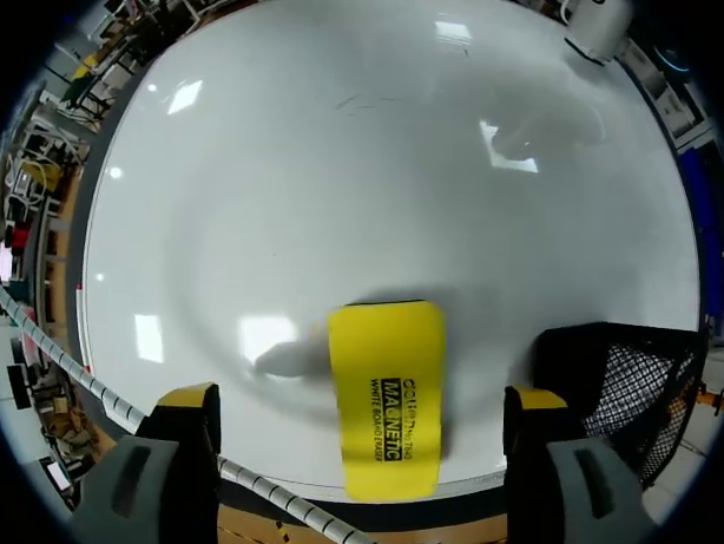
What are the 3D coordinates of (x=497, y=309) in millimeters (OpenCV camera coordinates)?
(74, 20, 121)

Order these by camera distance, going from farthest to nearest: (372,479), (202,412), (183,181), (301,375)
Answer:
(183,181)
(301,375)
(372,479)
(202,412)

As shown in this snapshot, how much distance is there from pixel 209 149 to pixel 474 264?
20.1 centimetres

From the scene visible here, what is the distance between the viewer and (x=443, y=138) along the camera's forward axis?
13.3cm

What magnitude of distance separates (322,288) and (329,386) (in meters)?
0.054

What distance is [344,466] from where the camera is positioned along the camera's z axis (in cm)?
9.8

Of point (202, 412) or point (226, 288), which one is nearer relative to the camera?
point (202, 412)

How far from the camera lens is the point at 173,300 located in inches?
5.45

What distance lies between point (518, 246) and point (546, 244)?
23 mm

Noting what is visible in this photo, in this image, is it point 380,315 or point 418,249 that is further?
point 418,249

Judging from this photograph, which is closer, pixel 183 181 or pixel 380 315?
pixel 380 315

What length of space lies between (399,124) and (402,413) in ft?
0.527

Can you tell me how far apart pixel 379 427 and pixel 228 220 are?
0.146 m

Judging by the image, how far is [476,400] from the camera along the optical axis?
0.385 feet

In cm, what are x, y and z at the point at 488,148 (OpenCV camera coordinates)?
(8.1, -8.0, 13.0)

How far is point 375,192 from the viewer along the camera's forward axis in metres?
0.133

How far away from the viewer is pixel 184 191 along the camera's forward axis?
14.6 centimetres

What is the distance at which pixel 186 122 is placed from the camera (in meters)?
0.155

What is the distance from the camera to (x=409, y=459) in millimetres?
94

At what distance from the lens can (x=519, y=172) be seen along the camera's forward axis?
0.127 metres

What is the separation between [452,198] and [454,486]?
0.610 feet

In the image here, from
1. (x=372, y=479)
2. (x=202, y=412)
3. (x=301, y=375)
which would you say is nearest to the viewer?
(x=202, y=412)

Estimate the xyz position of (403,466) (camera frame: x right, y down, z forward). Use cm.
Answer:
(2.1, 9.5, 9.4)
